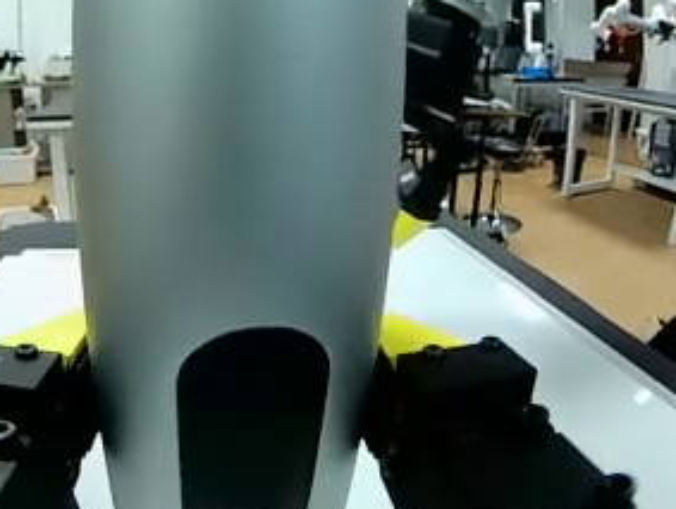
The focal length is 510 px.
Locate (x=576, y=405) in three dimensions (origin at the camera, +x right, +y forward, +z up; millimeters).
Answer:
(192, 361, -129)

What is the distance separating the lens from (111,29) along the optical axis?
6.1 cm

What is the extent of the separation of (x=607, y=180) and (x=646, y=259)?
4.353 feet

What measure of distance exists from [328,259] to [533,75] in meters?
4.514

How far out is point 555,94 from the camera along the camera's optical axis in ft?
14.106

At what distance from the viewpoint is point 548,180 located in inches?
147.85

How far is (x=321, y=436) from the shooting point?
92 millimetres

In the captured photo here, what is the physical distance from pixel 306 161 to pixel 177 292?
27 millimetres

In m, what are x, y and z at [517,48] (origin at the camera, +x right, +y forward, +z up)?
(1.771, 4.305, 1.811)

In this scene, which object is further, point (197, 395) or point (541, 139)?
point (541, 139)

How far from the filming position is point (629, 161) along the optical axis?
4008mm

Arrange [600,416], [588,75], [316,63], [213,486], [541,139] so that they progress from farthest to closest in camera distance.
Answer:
1. [588,75]
2. [541,139]
3. [600,416]
4. [213,486]
5. [316,63]

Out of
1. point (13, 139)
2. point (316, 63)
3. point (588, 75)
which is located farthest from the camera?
point (588, 75)

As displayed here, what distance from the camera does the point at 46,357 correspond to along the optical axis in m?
0.080

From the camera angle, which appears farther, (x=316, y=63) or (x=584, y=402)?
(x=584, y=402)

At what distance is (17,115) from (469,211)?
3419 mm

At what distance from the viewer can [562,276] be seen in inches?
89.77

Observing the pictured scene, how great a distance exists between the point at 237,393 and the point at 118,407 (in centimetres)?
2.4

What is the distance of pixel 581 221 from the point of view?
2946 mm

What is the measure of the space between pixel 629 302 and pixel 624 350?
1.895 meters

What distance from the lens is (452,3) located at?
342 mm

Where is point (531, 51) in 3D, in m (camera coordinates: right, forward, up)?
(1.886, 4.224, 1.754)

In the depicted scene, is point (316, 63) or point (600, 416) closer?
point (316, 63)
